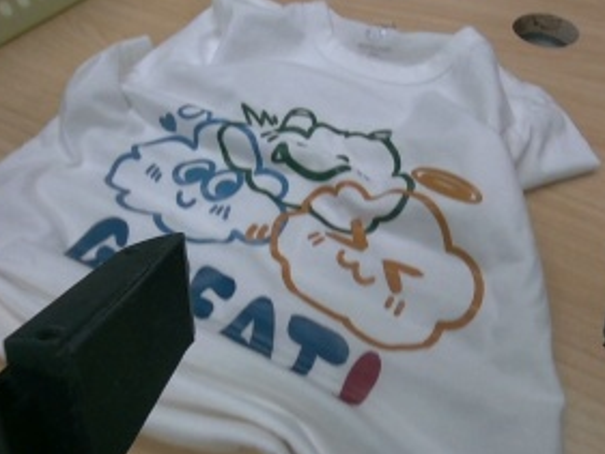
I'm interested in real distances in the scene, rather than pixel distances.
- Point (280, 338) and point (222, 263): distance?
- 48 mm
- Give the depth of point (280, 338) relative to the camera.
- 202 mm
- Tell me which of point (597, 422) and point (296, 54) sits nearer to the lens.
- Point (597, 422)
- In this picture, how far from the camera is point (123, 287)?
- 75 mm
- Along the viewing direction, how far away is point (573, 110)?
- 274 mm
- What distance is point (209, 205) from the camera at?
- 254 mm
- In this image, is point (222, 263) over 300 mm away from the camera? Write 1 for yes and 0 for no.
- 0
